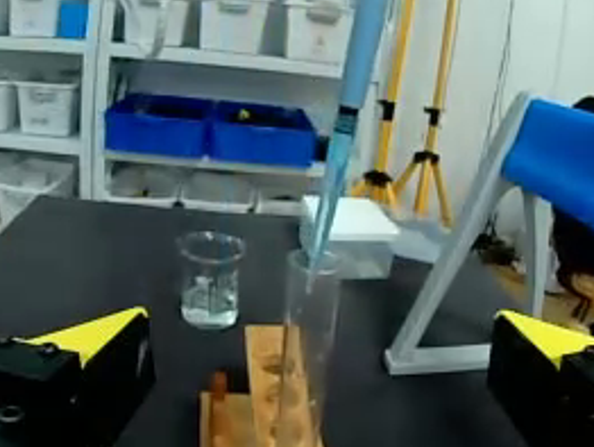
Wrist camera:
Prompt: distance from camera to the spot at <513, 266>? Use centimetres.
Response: Close to 249.4 centimetres.

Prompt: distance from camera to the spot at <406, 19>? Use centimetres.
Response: Close to 167.7 centimetres.

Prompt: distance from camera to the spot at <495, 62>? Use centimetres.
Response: Close to 238.1 centimetres.

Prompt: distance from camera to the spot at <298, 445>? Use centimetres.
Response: Close to 21.4 centimetres.

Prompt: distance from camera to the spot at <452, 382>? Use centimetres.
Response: Close to 42.3 centimetres.

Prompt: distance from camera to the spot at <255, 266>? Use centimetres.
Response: Close to 61.4 centimetres.

